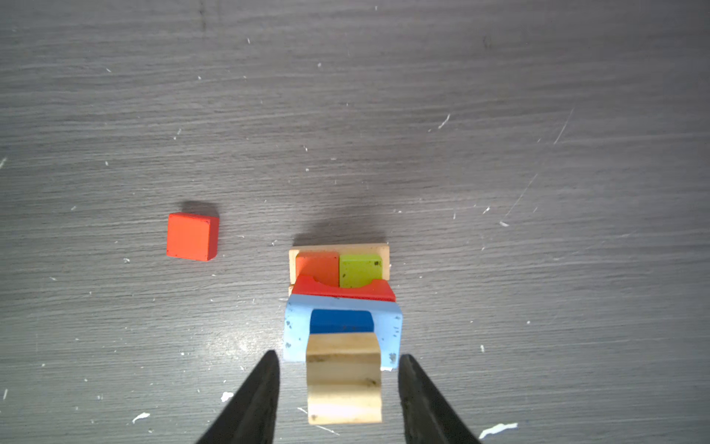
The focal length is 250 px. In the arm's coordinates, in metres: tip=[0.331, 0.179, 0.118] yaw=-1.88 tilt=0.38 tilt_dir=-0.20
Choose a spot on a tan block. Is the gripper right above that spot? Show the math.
Tan block: pixel (344, 378)
Where the gripper would land: (341, 353)
Error right in the image ≈ 0.001 m
Error up in the image ≈ -0.009 m
Image right, in the arm's axes = (cos(yaw), sin(yaw)) = (cos(-1.88), sin(-1.88)) = (-0.304, -0.953)
Image up, in the arm's axes = (-sin(yaw), cos(yaw)) = (0.953, -0.304)
Move = error right * image right + error up * image up = 0.001 * (-0.304, -0.953) + (-0.009) * (0.953, -0.304) = (-0.009, 0.002) m
New position = tip + move = (0.331, 0.179) + (-0.009, 0.002) = (0.322, 0.181) m
Length of the move = sqrt((-0.009)^2 + 0.002^2) = 0.009 m
Lined up (within 0.02 m)? 0.009 < 0.02, so yes
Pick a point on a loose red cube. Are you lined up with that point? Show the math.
Loose red cube: pixel (192, 236)
Where the gripper would land: (341, 353)
Error right in the image ≈ -0.111 m
Error up in the image ≈ 0.035 m
Image right, in the arm's axes = (cos(yaw), sin(yaw)) = (cos(-1.88), sin(-1.88)) = (-0.304, -0.953)
Image up, in the arm's axes = (-sin(yaw), cos(yaw)) = (0.953, -0.304)
Move = error right * image right + error up * image up = -0.111 * (-0.304, -0.953) + 0.035 * (0.953, -0.304) = (0.067, 0.095) m
New position = tip + move = (0.331, 0.179) + (0.067, 0.095) = (0.398, 0.274) m
Length of the move = sqrt(0.067^2 + 0.095^2) = 0.116 m
Lined up (within 0.02 m)? 0.116 >= 0.02, so no
